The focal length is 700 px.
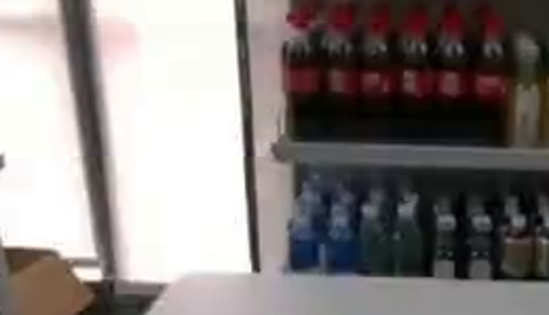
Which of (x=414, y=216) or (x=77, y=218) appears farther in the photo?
(x=77, y=218)

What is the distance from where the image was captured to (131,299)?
90.14 inches

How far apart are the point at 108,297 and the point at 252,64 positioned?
1.179m

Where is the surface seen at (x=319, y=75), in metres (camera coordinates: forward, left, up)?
(1.365, -0.091, 0.154)

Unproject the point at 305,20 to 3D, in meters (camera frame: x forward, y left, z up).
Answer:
(1.376, -0.064, 0.257)

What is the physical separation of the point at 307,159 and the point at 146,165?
90.6cm

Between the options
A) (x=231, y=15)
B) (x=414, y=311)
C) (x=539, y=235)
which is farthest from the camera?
(x=231, y=15)

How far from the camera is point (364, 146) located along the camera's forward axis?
1.339 metres

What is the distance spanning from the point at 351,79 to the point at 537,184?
0.509 m

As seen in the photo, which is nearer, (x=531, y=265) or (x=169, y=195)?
(x=531, y=265)

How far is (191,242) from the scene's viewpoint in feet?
7.256

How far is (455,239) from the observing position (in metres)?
1.376

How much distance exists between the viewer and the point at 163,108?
212.6cm

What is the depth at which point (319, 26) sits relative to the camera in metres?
1.395

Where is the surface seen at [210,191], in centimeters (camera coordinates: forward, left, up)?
(215.6, 18.3, -10.5)

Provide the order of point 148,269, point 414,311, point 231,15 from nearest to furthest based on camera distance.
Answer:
point 414,311 → point 231,15 → point 148,269

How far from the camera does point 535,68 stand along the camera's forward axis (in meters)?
1.289

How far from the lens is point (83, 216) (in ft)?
7.476

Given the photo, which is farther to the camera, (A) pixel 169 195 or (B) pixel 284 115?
(A) pixel 169 195

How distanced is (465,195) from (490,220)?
161 mm

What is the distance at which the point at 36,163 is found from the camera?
7.455 ft

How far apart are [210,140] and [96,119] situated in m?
0.326

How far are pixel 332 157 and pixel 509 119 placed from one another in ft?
1.154
